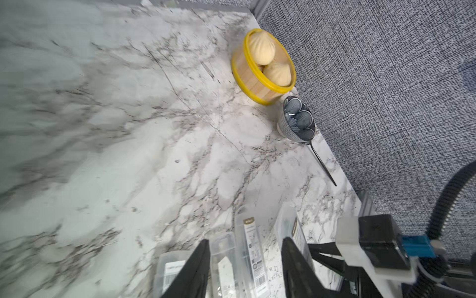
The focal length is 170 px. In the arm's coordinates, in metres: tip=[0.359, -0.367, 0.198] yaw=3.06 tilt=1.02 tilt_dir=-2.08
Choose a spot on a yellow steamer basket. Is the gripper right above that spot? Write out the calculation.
Yellow steamer basket: at (261, 90)
Where the gripper would land: (170, 237)
Offset right in the image ≈ 0.145 m
Offset up in the image ≈ 0.286 m
Image right, in the arm's axes = (cos(yaw), sin(yaw)) = (cos(3.06), sin(3.06)) = (-0.997, 0.082)
Image up, in the arm's axes = (-sin(yaw), cos(yaw)) = (-0.082, -0.997)
Move = offset right · image right + offset up · image up = 0.145 · (-0.997, 0.082) + 0.286 · (-0.082, -0.997) = (-0.168, -0.273) m
Target = tip + move = (0.359, -0.367) + (-0.168, -0.273) = (0.191, -0.640) m
Length of the move = √((-0.168)² + (-0.273)²) = 0.321 m
Lined up (within 0.02 m)? 0.321 ≥ 0.02, so no
